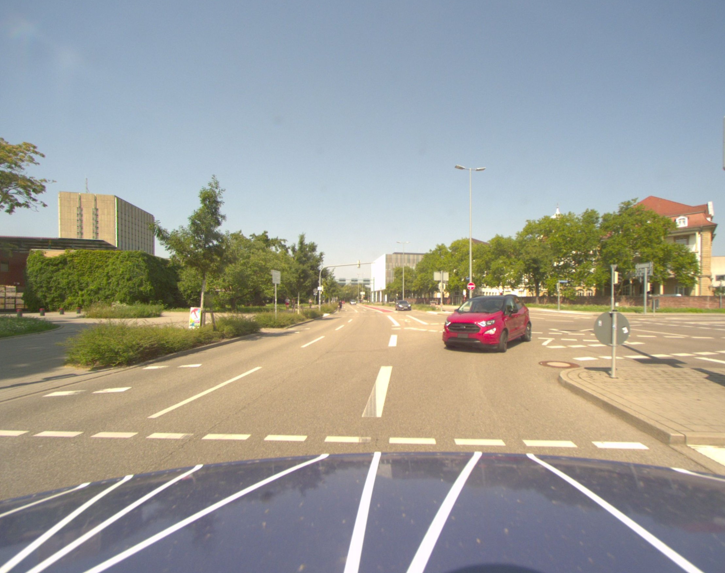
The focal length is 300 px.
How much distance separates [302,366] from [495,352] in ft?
18.8

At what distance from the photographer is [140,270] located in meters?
30.0

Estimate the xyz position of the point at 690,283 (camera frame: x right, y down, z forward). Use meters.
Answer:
(52.76, -0.41, 45.01)

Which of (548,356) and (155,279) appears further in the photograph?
(155,279)

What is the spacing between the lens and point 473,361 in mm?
7638

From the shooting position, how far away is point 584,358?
299 inches

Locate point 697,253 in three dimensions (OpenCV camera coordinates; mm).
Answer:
(60477, -5818, 50869)

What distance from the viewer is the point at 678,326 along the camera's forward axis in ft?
46.2

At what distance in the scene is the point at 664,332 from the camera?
39.5ft

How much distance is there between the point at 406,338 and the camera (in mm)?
12581

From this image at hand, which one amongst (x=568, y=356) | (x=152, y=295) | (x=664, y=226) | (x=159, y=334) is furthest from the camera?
(x=664, y=226)

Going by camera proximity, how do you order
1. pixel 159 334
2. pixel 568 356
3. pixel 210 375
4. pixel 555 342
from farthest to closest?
pixel 555 342 > pixel 159 334 > pixel 568 356 > pixel 210 375

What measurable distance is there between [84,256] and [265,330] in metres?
26.4

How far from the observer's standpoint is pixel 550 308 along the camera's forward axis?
36.5 metres

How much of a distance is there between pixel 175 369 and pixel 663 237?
2946 inches

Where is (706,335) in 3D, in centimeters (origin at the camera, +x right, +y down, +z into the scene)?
(1346, 194, 1082)

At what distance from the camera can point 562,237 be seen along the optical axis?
54.9m

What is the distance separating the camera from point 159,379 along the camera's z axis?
22.2ft

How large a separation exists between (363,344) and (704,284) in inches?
2960

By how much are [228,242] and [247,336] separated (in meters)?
4.55

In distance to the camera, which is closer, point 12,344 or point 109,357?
point 109,357

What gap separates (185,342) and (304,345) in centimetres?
375

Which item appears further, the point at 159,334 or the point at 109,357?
the point at 159,334
